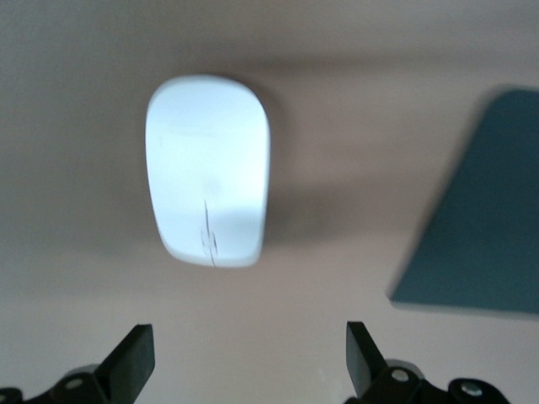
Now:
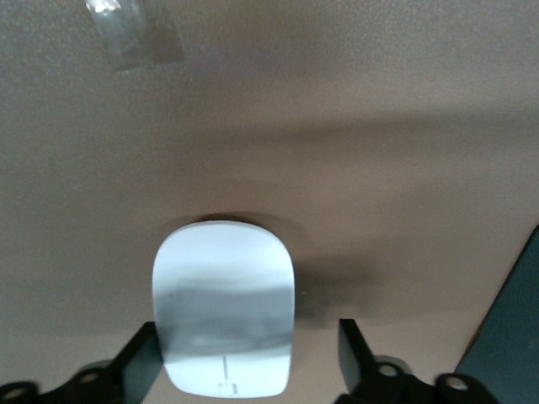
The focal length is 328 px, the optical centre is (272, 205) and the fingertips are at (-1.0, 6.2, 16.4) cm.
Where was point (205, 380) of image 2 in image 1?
[190, 236]
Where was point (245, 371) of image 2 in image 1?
[224, 232]
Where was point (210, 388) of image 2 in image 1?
[195, 245]
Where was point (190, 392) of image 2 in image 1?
[176, 248]
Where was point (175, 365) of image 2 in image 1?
[163, 217]
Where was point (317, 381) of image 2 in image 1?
[285, 271]
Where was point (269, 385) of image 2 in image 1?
[243, 243]
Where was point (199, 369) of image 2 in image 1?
[184, 224]
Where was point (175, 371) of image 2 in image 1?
[163, 223]
